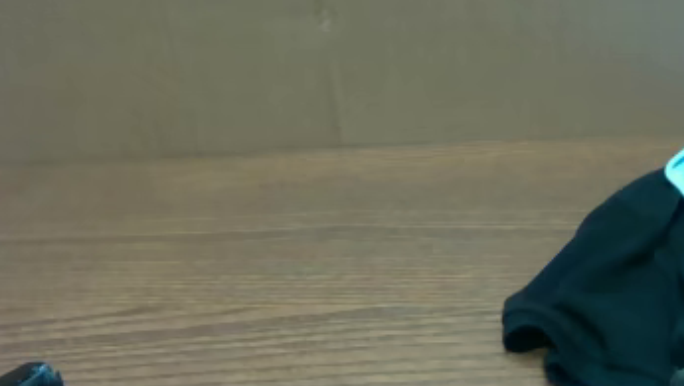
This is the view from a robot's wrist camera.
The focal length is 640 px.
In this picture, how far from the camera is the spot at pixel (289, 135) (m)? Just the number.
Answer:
0.649
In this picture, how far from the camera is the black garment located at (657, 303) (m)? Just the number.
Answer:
0.355
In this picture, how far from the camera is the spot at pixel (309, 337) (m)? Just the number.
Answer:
0.399
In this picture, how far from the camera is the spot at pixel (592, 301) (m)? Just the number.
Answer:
0.360
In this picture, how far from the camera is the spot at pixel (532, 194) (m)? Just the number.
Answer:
0.520
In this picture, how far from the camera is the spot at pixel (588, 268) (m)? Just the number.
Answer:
0.391
